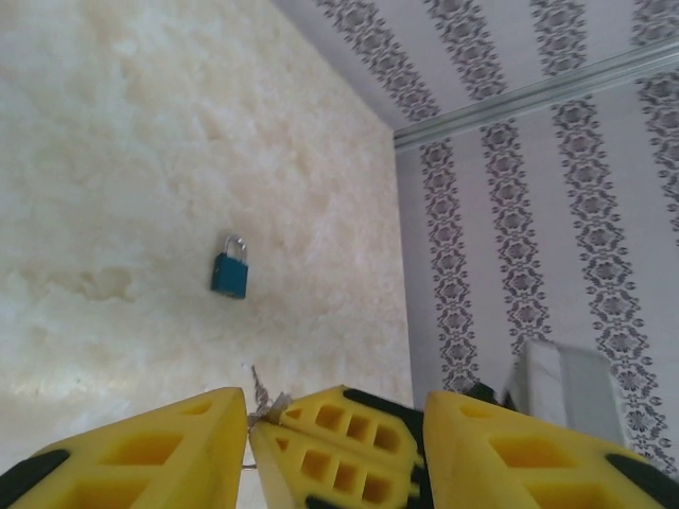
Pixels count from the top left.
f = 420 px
(1) What's the grasp width for the small teal padlock (centimeters)? Just the number.
Solution: 3.5
(2) What's the z-distance of the small teal padlock from the camera (centimeters)? Just the number.
Solution: 39.9
